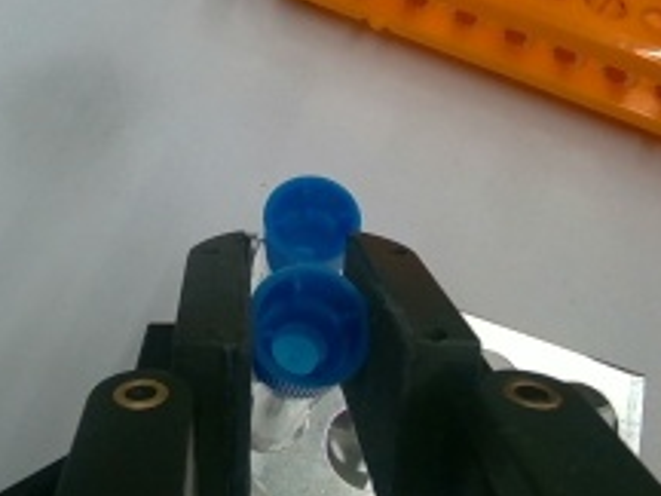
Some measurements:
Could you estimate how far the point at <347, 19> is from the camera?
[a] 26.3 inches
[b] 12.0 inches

[b] 12.0 inches

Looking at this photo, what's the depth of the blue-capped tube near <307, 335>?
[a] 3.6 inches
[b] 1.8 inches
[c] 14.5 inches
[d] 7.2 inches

[a] 3.6 inches

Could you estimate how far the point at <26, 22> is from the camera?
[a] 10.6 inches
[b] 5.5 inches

[a] 10.6 inches

